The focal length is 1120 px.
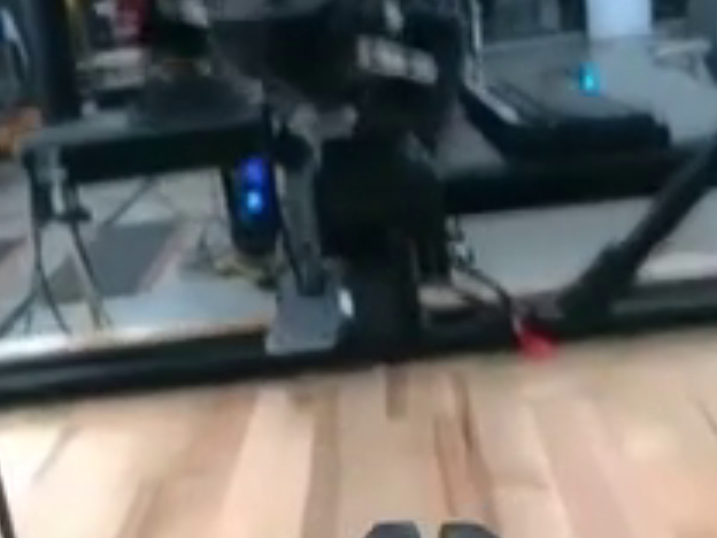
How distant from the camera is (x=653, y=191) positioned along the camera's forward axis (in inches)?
44.84

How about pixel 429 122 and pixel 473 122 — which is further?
pixel 473 122

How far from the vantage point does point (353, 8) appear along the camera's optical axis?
23.14 inches

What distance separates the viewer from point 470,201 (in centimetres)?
114.9

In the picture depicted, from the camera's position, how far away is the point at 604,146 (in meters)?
1.128

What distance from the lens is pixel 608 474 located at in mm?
574

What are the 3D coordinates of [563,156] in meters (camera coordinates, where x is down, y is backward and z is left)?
(-0.109, -1.134, -0.203)

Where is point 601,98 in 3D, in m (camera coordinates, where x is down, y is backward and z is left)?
(-0.182, -1.238, -0.261)

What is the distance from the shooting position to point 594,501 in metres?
0.547

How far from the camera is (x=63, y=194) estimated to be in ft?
4.070

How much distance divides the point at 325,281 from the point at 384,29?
0.299 metres

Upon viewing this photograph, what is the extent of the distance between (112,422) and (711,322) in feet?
1.362

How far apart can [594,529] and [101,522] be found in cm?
26.2

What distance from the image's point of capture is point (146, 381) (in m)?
0.790

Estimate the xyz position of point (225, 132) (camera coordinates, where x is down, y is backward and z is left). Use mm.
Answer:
(-136, -1151, 136)

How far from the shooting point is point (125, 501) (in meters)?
0.615

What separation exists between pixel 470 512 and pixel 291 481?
110mm

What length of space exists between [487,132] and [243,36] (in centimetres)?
69.3

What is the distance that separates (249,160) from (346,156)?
0.445 meters
